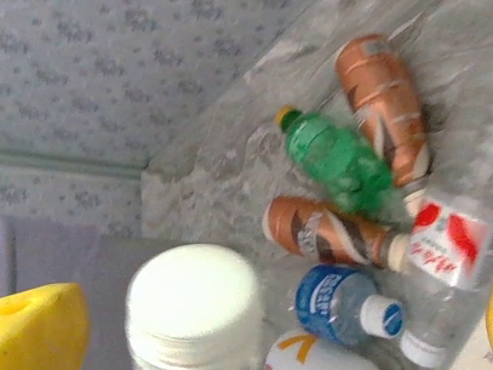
With the white-capped bottle at (193, 323) as the fixed target, is the gold-and-red bottle at (376, 80) moved down or up in the image? down
In image terms, is the needed movement of the gold-and-red bottle at (376, 80) to the left or to the right to align it with the gripper? left
Does the white-capped bottle at (193, 323) have to move farther from or closer to the camera to get to the gold-and-red bottle at (376, 80)? farther
Which side of the gold-and-red bottle at (376, 80) is the white-capped bottle at (193, 323) on in the image, left or right? left
